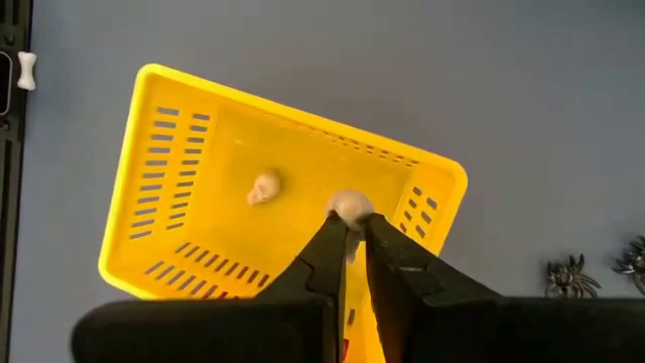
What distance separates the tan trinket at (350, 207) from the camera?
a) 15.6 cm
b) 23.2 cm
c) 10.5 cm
c
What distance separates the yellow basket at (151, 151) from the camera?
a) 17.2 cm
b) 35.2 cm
a
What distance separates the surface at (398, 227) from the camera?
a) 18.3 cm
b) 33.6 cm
a
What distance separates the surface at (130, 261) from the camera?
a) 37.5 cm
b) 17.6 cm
b
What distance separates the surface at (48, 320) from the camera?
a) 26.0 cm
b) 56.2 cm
a
